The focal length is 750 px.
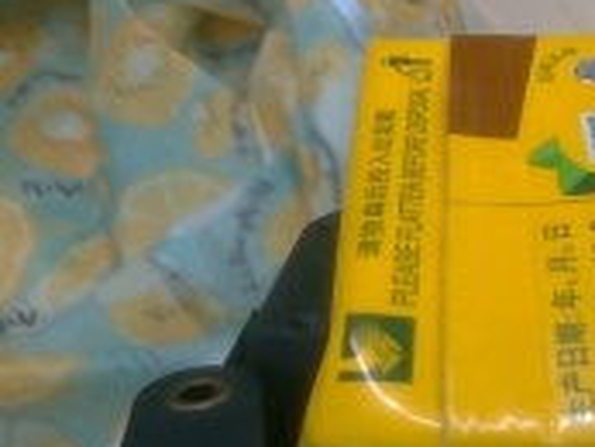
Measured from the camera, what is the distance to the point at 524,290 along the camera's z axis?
0.069 metres

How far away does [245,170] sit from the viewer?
0.277 m

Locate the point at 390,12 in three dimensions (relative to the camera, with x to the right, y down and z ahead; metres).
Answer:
(0.039, -0.088, 0.308)

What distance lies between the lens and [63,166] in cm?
32.4

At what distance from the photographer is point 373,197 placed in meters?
0.081

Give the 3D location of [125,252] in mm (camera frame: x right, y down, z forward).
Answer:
(-55, 10, 266)

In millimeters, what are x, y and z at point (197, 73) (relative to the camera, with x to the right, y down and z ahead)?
(-36, -56, 292)

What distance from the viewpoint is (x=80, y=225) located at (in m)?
0.309

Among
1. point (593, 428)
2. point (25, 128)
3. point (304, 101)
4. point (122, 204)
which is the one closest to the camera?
point (593, 428)

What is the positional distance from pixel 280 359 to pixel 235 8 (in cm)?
28.5

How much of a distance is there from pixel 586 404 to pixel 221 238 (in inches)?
7.60

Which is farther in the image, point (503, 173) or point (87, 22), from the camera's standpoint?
point (87, 22)

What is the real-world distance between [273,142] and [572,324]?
0.697 feet

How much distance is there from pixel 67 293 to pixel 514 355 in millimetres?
246

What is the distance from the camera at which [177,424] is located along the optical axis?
0.067 m

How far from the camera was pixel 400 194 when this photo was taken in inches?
3.14

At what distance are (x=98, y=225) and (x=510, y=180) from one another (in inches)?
9.83

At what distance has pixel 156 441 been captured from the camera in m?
0.065

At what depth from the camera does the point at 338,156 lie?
22.6 cm

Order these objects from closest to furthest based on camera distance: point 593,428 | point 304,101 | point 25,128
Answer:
1. point 593,428
2. point 304,101
3. point 25,128

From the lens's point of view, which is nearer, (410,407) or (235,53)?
(410,407)

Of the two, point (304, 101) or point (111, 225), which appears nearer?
point (304, 101)
